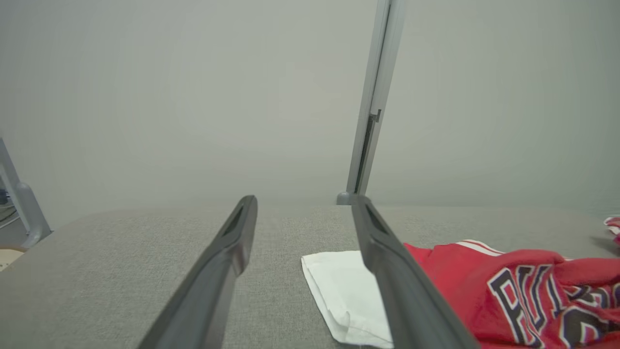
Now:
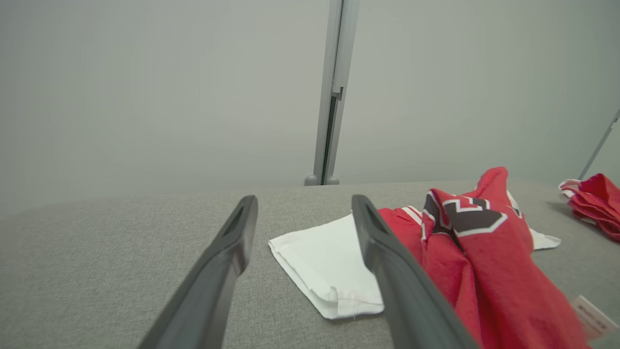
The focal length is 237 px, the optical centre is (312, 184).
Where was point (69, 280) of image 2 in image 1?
[145, 281]
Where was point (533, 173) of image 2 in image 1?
[576, 202]
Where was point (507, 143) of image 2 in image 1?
[549, 170]
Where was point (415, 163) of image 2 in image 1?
[449, 186]
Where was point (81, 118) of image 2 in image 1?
[141, 130]
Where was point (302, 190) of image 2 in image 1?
[340, 210]
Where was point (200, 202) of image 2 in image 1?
hidden
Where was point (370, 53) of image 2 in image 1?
[409, 78]
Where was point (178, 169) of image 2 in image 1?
[220, 179]
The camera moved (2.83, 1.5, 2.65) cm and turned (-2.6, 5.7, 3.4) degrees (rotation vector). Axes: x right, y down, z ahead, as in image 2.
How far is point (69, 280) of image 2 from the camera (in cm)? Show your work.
Match in image 1: (145, 281)
Lens distortion: too large to triangulate
Depth ≈ 20.4 cm
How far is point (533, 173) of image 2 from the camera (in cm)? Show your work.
Match in image 1: (576, 202)
Lens distortion: too large to triangulate
Depth ≈ 91.6 cm
